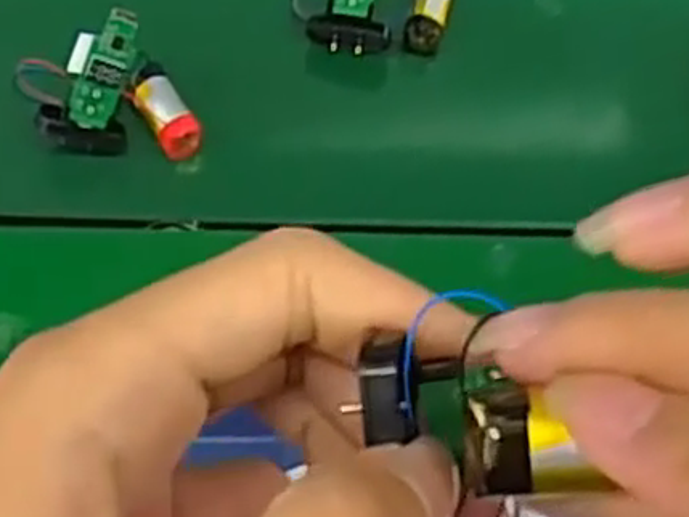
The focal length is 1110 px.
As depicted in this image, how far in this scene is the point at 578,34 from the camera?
458 mm

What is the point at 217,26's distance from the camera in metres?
0.46

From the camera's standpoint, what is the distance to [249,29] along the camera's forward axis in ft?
1.51

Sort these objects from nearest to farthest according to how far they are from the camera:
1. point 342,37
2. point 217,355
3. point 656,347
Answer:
point 656,347, point 217,355, point 342,37

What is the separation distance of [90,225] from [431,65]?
0.15 metres

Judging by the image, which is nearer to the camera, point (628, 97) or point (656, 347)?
point (656, 347)

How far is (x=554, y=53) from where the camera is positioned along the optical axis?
0.46 metres

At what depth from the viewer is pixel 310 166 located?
442mm

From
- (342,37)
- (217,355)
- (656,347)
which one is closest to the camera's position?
(656,347)

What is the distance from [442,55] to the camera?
45.8cm

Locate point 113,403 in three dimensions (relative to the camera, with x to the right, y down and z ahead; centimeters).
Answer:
(-3.2, 2.0, 15.3)

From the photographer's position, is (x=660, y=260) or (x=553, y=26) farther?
(x=553, y=26)

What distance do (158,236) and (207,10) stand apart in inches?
4.22

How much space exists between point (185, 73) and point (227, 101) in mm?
22

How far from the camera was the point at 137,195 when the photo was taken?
0.42 meters

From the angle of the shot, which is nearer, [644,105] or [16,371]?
[16,371]

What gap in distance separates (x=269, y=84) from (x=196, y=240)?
0.248ft

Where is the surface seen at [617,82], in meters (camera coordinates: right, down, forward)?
(0.110, -0.071, 0.450)

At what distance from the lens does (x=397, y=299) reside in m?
0.18

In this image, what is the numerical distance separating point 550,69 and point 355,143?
0.279ft

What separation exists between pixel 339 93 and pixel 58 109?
0.11 metres

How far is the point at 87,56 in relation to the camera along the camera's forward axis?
0.40 metres

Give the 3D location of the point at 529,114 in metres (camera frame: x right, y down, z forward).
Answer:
(0.074, -0.058, 0.449)
